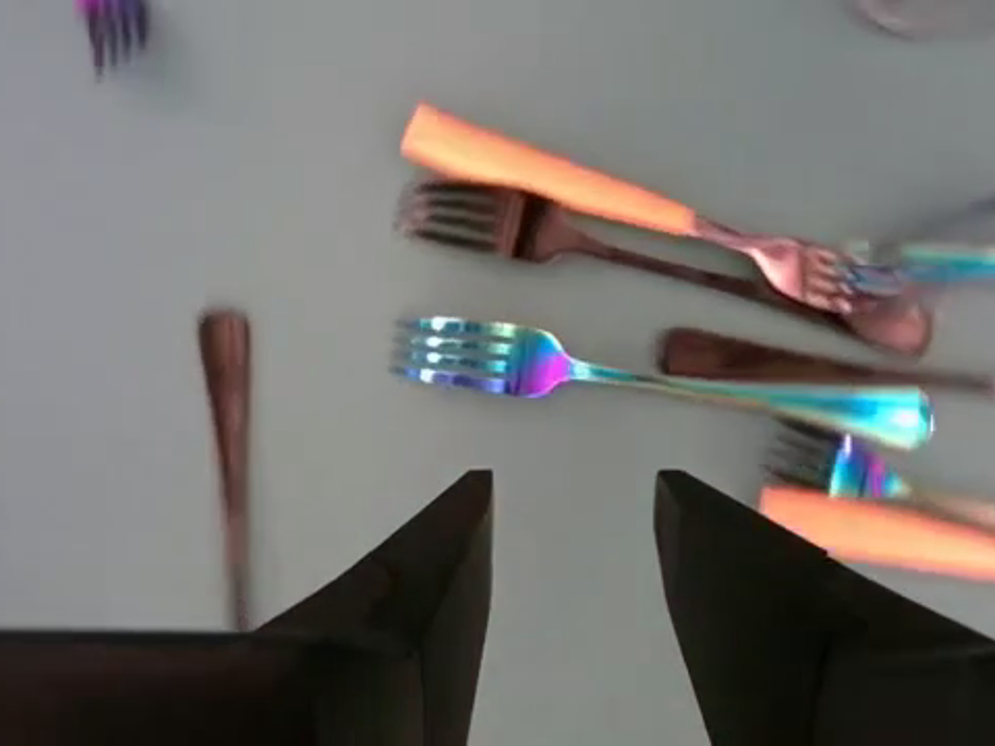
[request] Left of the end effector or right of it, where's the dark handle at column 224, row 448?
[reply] left
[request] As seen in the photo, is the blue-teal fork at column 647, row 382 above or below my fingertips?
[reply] above
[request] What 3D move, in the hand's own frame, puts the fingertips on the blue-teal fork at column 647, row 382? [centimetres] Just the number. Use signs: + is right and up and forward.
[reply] 4.0, -3.1, 13.7
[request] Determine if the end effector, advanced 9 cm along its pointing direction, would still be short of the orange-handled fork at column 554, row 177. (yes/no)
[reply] yes
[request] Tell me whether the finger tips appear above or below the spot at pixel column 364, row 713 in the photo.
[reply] above
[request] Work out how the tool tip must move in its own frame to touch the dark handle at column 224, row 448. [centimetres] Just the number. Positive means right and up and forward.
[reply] -11.7, -5.5, 13.0
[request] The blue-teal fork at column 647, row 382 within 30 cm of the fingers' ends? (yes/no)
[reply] yes
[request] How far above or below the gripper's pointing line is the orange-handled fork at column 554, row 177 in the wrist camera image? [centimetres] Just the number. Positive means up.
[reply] 4.1
